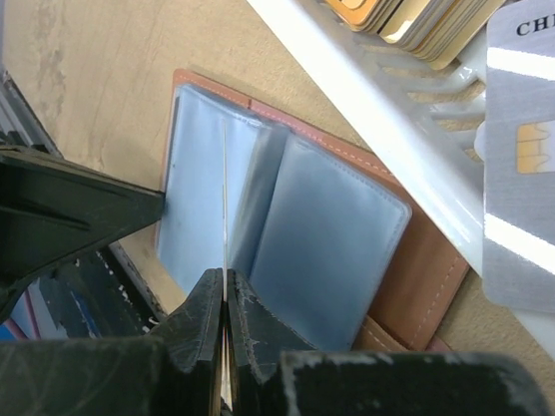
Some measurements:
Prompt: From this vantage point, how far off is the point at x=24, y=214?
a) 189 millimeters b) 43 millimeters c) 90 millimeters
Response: a) 189 millimeters

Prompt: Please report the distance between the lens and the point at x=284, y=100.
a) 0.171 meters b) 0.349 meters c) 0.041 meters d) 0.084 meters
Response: a) 0.171 meters

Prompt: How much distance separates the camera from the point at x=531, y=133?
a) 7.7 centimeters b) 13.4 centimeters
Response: a) 7.7 centimeters

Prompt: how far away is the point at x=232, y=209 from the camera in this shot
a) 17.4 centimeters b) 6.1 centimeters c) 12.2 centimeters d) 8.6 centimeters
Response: a) 17.4 centimeters

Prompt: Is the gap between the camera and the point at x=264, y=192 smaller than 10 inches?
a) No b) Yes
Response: b) Yes

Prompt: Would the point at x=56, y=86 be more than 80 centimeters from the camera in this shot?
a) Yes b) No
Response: b) No

